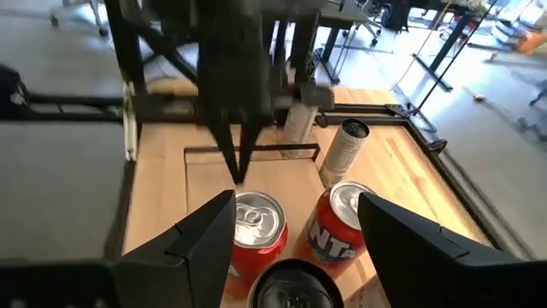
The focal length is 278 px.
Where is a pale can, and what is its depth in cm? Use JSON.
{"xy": [343, 148], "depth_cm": 53.4}
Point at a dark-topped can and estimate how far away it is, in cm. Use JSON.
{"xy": [290, 287], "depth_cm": 16.0}
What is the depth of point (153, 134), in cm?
62.1
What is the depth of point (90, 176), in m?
1.474
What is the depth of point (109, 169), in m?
1.529
